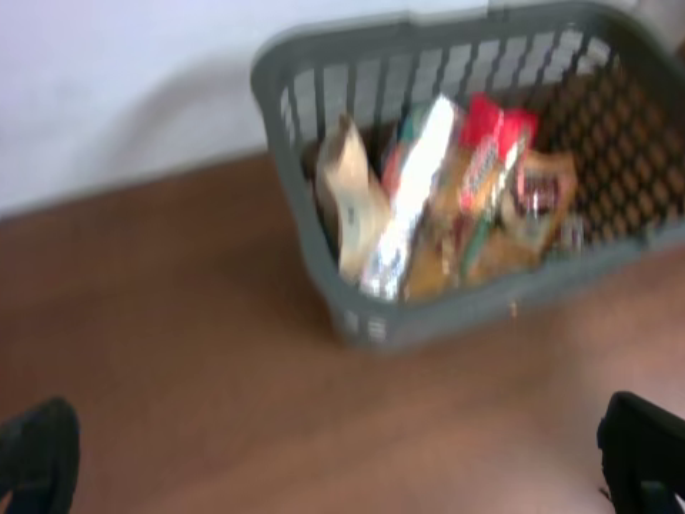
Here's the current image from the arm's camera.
Of the spot at <415, 54> and the spot at <507, 300>, the camera is closer to the spot at <507, 300>.
A string stretched from the spot at <507, 300> to the spot at <415, 54> would measure 29.1 centimetres.
The direct distance between the spot at <160, 212> and the spot at <674, 132> works out to 64.1 centimetres.
The spot at <478, 143> sits 48.1 centimetres from the camera.
